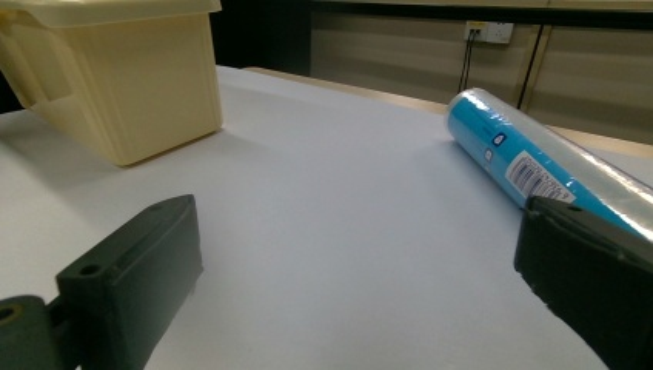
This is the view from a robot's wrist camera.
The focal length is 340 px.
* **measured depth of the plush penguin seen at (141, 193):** No plush penguin in this image
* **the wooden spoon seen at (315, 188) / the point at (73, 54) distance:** Not in frame
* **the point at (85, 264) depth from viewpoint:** 0.061 metres
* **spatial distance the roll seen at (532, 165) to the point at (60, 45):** 0.389 metres
